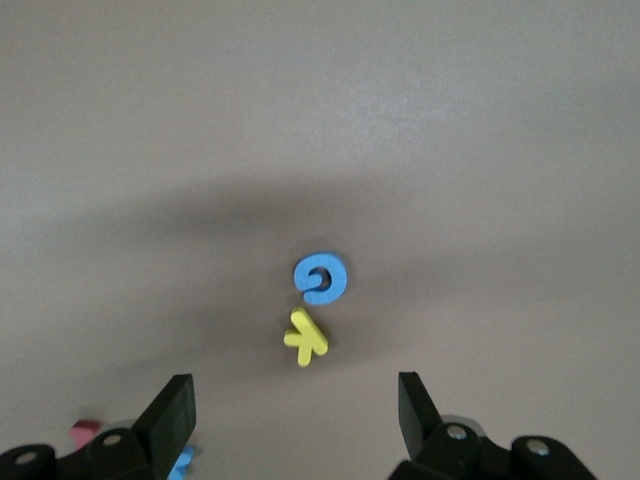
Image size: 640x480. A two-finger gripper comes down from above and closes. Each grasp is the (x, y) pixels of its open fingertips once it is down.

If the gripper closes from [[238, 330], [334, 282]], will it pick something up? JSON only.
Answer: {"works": false, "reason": "blocked"}

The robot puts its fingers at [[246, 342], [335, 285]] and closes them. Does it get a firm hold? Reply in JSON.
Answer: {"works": false, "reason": "blocked"}

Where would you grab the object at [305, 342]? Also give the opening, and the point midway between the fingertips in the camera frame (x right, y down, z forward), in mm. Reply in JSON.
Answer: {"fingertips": [[277, 298], [331, 366]], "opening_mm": 57, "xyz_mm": [-11, 57, 243]}

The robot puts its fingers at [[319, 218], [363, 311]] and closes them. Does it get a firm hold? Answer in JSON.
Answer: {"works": false, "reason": "slips"}

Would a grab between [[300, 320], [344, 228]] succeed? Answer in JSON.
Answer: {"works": false, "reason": "blocked"}

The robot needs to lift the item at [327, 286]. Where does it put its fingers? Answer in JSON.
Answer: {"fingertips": [[277, 277], [364, 275]]}

